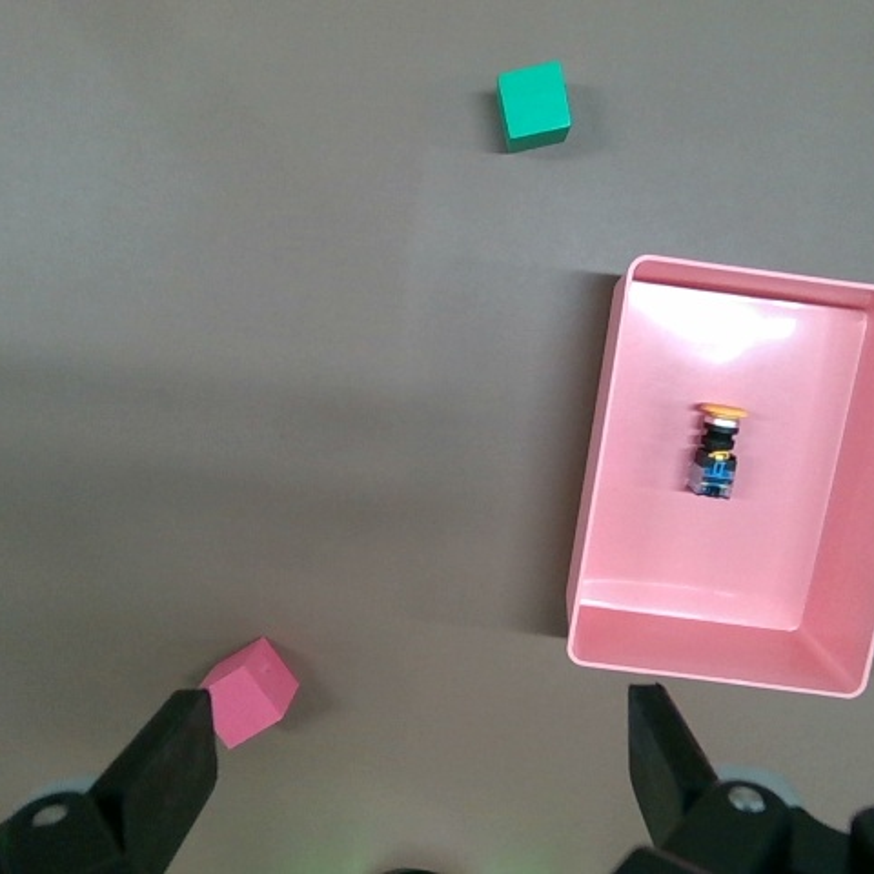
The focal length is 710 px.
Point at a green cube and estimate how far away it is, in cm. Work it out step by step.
Position in the image: (530, 91)
Opposite edges: (502, 112), (566, 100)
Size in the image = sqrt((566 - 502)^2 + (112 - 100)^2) = 65 px
Actual size ≈ 4.9 cm
Distance = focal length * actual size / size in the image = 710 * 4.9 / 65 = 53.5 cm
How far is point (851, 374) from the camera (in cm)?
61.0
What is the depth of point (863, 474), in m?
0.581
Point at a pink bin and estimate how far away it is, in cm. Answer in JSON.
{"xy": [758, 587], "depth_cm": 64.5}
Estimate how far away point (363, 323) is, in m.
0.617
